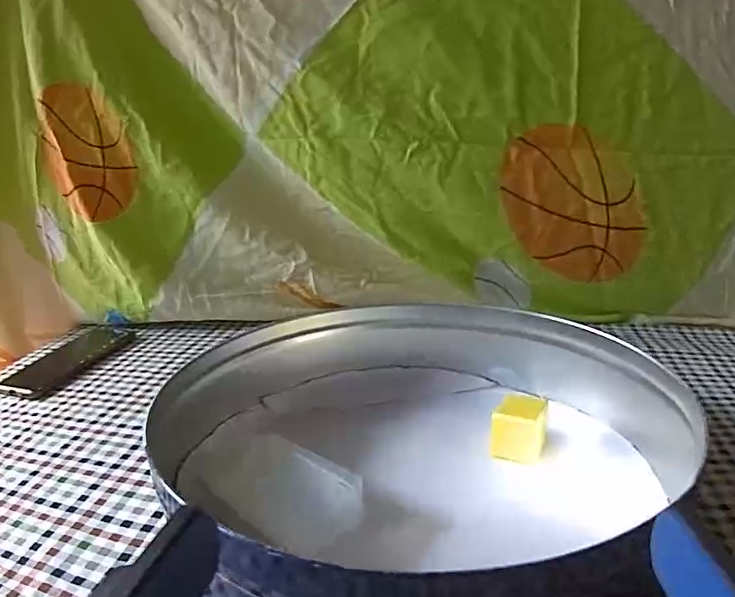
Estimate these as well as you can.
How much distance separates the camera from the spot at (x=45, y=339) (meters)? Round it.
It's 0.60 m away.
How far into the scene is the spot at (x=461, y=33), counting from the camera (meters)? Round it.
0.45 m from the camera.
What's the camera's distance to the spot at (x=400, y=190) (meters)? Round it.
That's 0.51 m.
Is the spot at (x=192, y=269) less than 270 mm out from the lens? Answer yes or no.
no
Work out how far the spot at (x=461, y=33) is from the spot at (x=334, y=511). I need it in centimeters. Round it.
My estimate is 43 cm.
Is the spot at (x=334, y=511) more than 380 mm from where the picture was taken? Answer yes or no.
no
